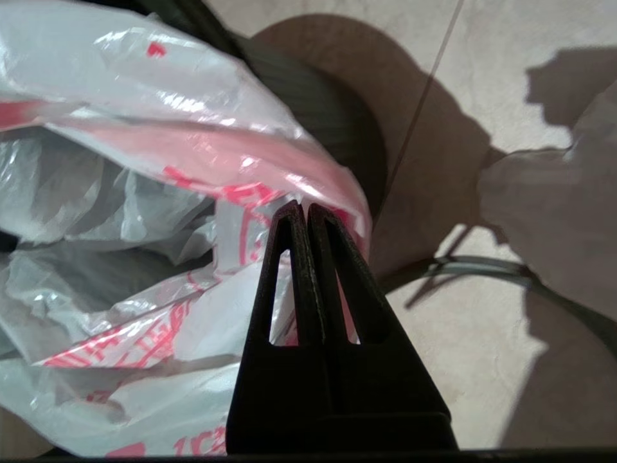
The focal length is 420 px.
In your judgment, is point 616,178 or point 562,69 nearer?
point 616,178

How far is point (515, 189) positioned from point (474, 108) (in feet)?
0.264

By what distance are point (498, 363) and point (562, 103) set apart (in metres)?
0.218

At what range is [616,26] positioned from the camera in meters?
0.300

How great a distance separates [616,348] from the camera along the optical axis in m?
0.336

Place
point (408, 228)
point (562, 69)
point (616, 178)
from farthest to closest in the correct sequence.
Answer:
1. point (408, 228)
2. point (562, 69)
3. point (616, 178)

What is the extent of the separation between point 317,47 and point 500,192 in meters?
0.213

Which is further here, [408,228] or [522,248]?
[408,228]

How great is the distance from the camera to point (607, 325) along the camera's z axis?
0.336m

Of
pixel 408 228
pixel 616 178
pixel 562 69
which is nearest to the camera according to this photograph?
pixel 616 178

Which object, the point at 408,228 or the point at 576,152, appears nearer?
the point at 576,152

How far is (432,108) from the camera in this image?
0.361m

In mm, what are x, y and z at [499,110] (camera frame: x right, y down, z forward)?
(150, -95, 340)

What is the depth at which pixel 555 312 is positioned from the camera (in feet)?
1.146

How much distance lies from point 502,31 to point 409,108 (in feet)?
0.283

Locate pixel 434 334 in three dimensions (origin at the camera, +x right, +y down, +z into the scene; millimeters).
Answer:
(117, 96, 397)

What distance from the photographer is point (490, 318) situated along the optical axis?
0.372 meters

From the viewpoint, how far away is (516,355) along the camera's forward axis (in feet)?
1.208

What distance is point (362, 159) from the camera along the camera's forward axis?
1.240ft

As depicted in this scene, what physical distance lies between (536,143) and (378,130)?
4.93 inches

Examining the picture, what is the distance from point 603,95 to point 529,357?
0.210 metres

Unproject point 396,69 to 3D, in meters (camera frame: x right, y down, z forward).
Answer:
(0.076, -0.141, 0.368)

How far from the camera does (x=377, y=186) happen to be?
15.45 inches
